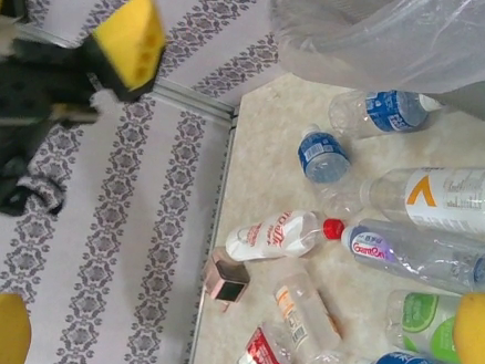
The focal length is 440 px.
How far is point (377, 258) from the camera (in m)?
0.482
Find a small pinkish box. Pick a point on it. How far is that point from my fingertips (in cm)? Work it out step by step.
Where the fingertips would meet: pixel (242, 315), depth ≈ 9.3 cm
Small pinkish box: pixel (229, 279), depth ≈ 74.7 cm
Ahead = object depth − fingertip depth = 74.7 − 9.3 = 65.4 cm
Right of the fingertips ≈ -1.7 cm
Down from the fingertips ≈ 18.5 cm
Total distance = √(ahead² + right² + down²) = √(65.4² + (-1.7)² + 18.5²) = 68.0 cm
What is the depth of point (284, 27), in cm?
33.3
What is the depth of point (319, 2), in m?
0.393
